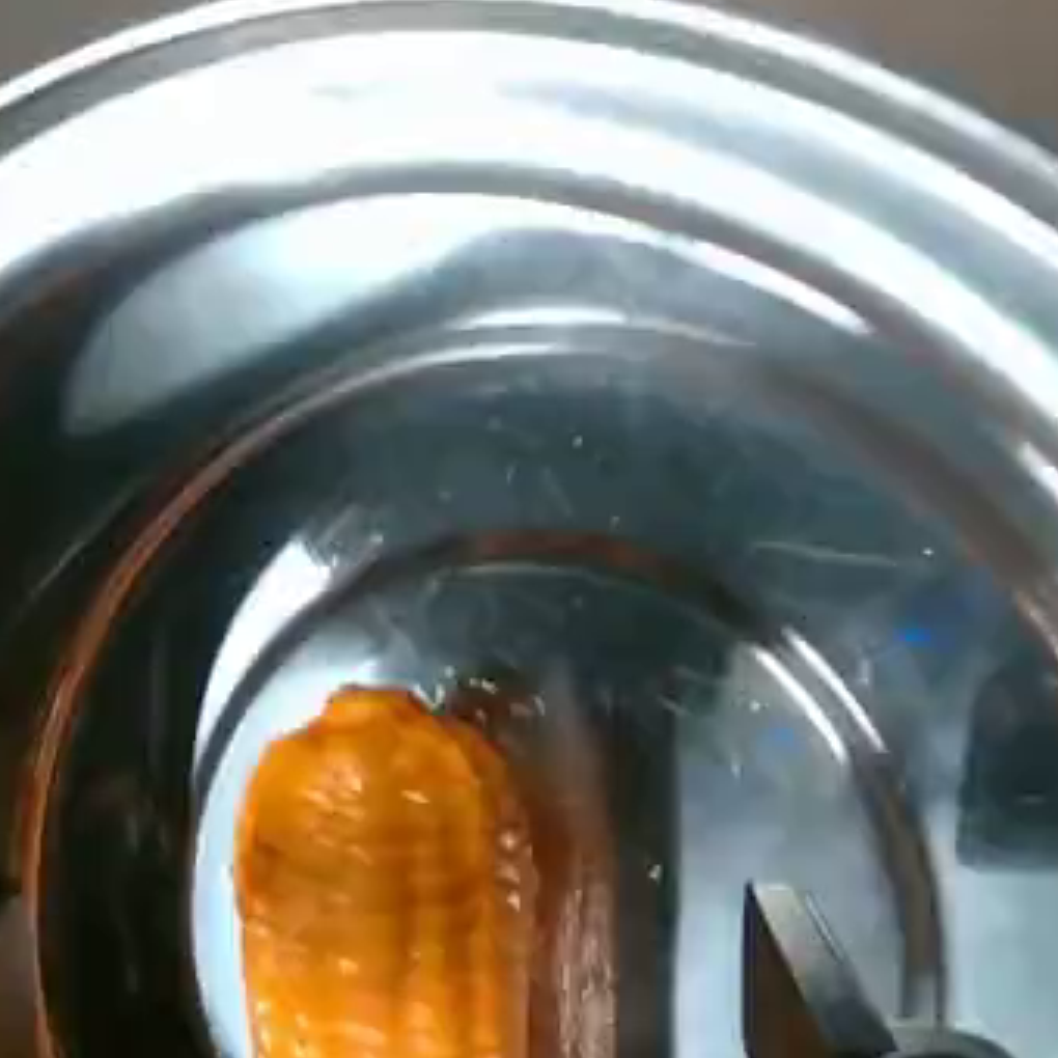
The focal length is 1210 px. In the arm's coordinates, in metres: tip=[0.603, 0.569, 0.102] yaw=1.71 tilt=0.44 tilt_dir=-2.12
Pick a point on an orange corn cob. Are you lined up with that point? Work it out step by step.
Orange corn cob: at (387, 919)
Where the gripper would land: (431, 878)
Offset right in the picture ≈ -0.006 m
Offset up in the picture ≈ -0.005 m
Picture right, in the arm's axes = (cos(yaw), sin(yaw)) = (cos(1.71), sin(1.71)) = (-0.139, 0.990)
Picture up, in the arm's axes = (-sin(yaw), cos(yaw)) = (-0.990, -0.139)
Move = offset right * picture right + offset up * picture up = -0.006 * (-0.139, 0.990) + (-0.005) * (-0.990, -0.139) = (0.006, -0.005) m
Goal = tip + move = (0.603, 0.569) + (0.006, -0.005) = (0.609, 0.564) m
Distance to move = sqrt(0.006^2 + (-0.005)^2) = 0.008 m
Lined up (within 0.02 m)? 0.008 < 0.02, so yes
